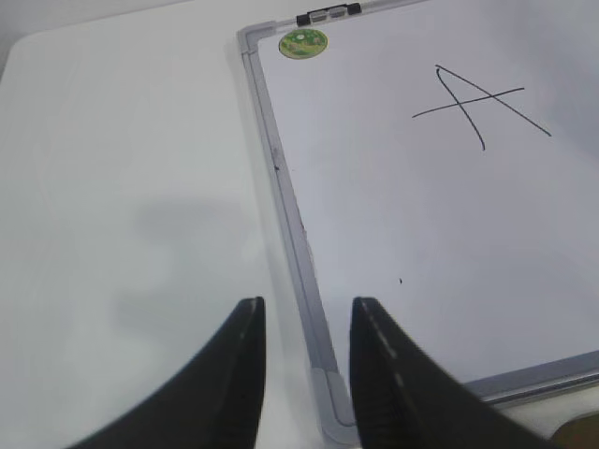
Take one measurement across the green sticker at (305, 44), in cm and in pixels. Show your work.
Actual span ≈ 5.6 cm
Endpoints: (279, 44), (327, 44)
Apparent span = 327 - 279 = 48 px
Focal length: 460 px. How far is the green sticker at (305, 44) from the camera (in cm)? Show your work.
Distance from the camera = focal length · actual span / apparent span = 460 · 5.6 / 48 = 53.7 cm
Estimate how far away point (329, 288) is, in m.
0.358
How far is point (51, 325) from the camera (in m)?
0.365
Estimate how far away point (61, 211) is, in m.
0.430
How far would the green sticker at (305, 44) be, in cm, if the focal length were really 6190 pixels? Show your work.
Distance from the camera = focal length · actual span / apparent span = 6190 · 5.6 / 48 = 722.2 cm
